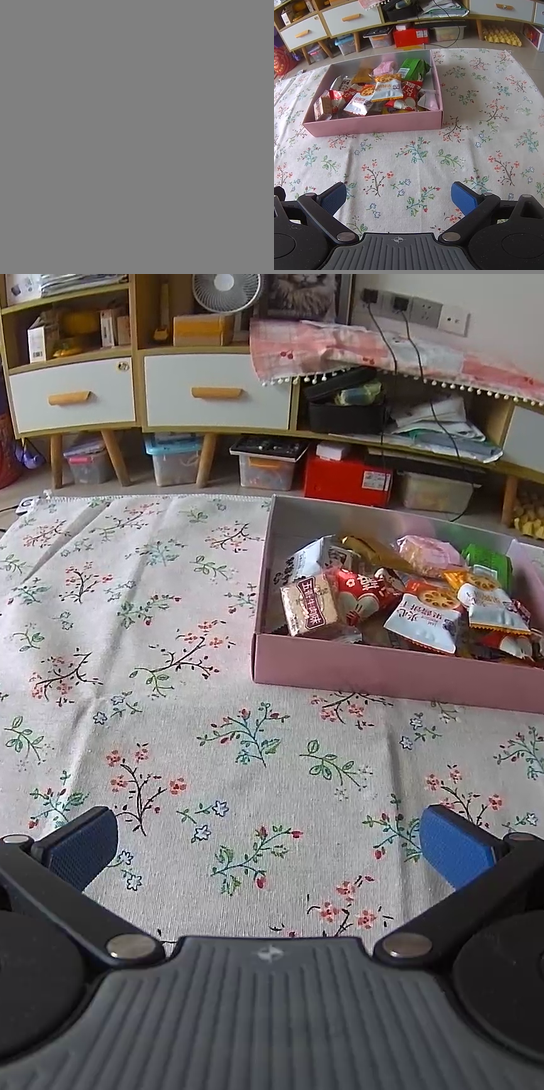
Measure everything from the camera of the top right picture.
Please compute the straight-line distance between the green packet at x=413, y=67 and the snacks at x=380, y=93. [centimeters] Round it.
roughly 10 centimetres

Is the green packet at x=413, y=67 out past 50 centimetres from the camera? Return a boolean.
false

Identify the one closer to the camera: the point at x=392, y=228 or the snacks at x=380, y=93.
the point at x=392, y=228

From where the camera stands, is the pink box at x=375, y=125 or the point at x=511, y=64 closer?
the pink box at x=375, y=125

